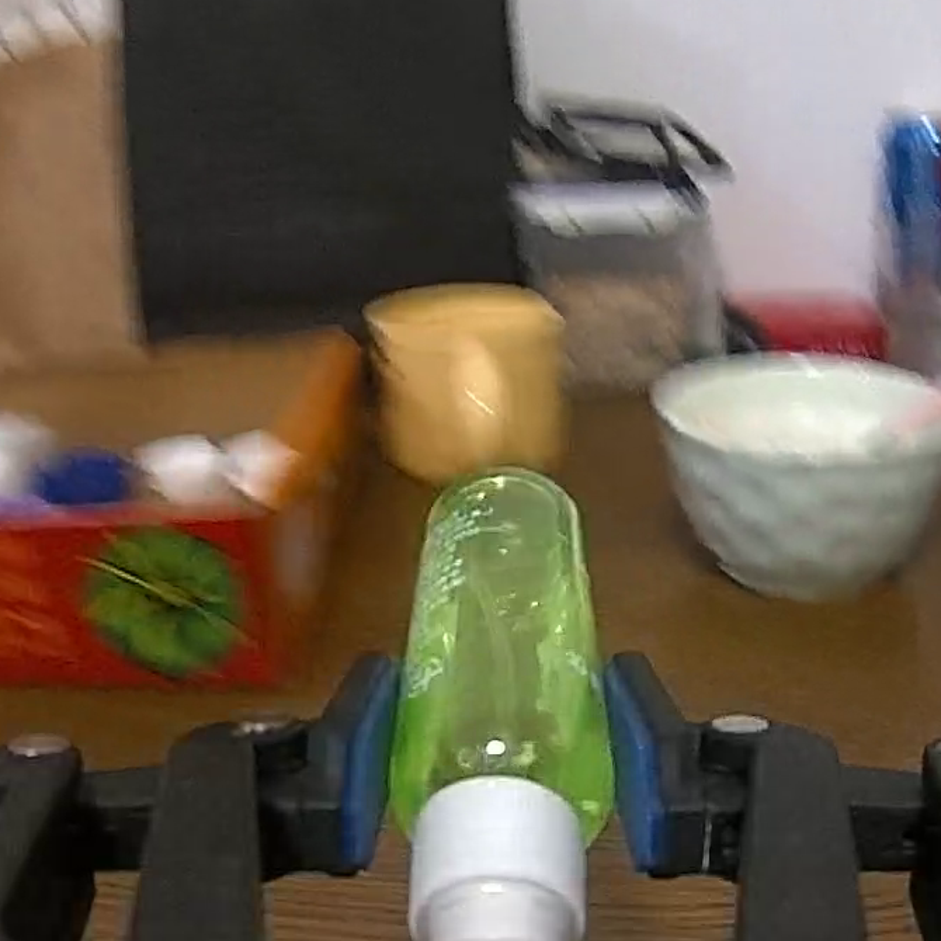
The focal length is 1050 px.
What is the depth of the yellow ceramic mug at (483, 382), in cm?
53.1
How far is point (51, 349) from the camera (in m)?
0.702
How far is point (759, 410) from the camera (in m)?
0.448
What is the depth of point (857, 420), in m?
0.438
